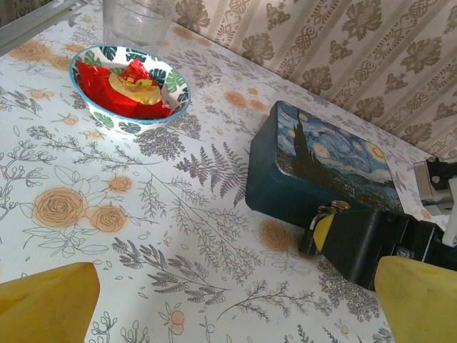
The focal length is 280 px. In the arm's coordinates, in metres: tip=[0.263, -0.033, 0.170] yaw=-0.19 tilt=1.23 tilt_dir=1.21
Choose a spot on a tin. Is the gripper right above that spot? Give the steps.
Tin: at (321, 168)
Spot straight below the gripper: below the picture
Gap right in the picture ≈ 0.143 m
Gap up in the picture ≈ 0.170 m
Picture right, in the arm's axes = (cos(yaw), sin(yaw)) = (cos(-0.19), sin(-0.19)) = (0.982, -0.189)
Picture up, in the arm's axes = (-sin(yaw), cos(yaw)) = (0.189, 0.982)
Move = gap right × picture right + gap up × picture up = 0.143 × (0.982, -0.189) + 0.170 × (0.189, 0.982) = (0.173, 0.140) m
Target = tip + move = (0.263, -0.033) + (0.173, 0.140) = (0.436, 0.107) m
Distance to move = √(0.173² + 0.140²) = 0.223 m
Lined up (within 0.02 m)? 0.223 ≥ 0.02, so no
